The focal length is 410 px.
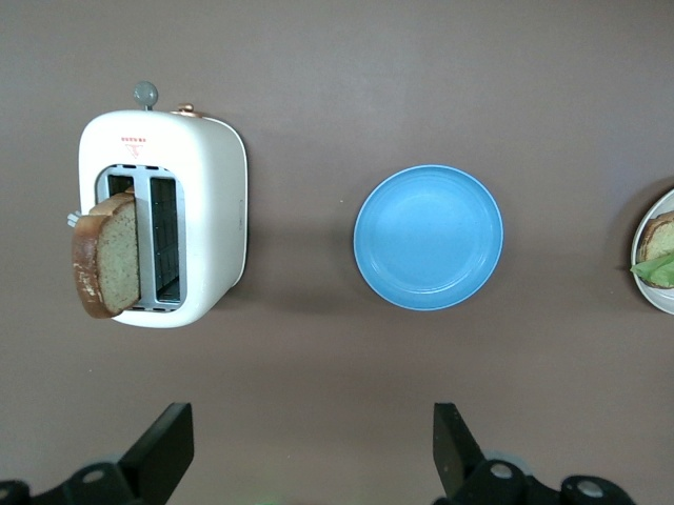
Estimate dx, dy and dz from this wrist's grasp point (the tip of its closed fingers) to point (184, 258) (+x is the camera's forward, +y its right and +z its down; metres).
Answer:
(0.247, -0.147, -0.061)

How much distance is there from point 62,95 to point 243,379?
1.525ft

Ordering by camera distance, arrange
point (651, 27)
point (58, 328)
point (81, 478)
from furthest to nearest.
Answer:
point (58, 328)
point (651, 27)
point (81, 478)

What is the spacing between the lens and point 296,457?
2.169ft

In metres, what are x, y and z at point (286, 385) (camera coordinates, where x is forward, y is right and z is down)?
(0.629, -0.083, 0.198)

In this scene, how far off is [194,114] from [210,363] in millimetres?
362

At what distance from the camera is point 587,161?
21.06 inches

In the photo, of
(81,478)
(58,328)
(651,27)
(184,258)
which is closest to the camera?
(81,478)

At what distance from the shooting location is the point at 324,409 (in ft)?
2.09

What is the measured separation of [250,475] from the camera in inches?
26.47

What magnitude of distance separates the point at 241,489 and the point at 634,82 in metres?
0.83

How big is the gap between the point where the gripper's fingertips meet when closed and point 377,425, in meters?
0.53

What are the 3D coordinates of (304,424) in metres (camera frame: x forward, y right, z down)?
(0.645, -0.057, 0.266)

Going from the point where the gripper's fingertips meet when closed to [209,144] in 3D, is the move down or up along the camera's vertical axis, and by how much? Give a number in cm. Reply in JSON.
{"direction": "up", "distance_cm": 17.7}

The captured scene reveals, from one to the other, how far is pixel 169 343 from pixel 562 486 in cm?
60.8

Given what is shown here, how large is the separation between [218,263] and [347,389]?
0.998ft

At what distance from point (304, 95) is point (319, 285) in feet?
0.85

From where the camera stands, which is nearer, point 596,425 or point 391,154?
point 391,154

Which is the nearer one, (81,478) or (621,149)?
(81,478)

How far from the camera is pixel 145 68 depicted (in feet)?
1.70

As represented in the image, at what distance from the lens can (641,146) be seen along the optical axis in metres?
0.53

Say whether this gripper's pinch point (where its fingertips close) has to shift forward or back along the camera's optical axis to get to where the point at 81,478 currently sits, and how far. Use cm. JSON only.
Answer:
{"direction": "back", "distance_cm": 6.2}

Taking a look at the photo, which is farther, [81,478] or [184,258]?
[184,258]

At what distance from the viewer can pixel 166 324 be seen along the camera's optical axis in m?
0.43

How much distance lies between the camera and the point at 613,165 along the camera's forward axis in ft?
1.76

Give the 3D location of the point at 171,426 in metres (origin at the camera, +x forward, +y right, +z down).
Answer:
(0.132, -0.055, 0.055)

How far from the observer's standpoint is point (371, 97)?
1.711 feet
